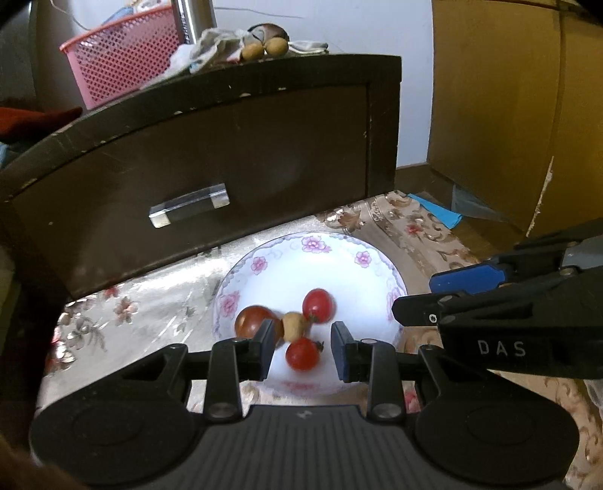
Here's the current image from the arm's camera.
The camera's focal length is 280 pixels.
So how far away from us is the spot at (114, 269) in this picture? 11.9 inches
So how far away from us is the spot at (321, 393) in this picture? 7.5 inches
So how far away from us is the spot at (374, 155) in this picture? 13.1 inches
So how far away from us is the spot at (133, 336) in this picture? 10.6 inches
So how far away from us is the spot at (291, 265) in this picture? 12.1 inches
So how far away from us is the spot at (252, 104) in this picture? 9.7 inches
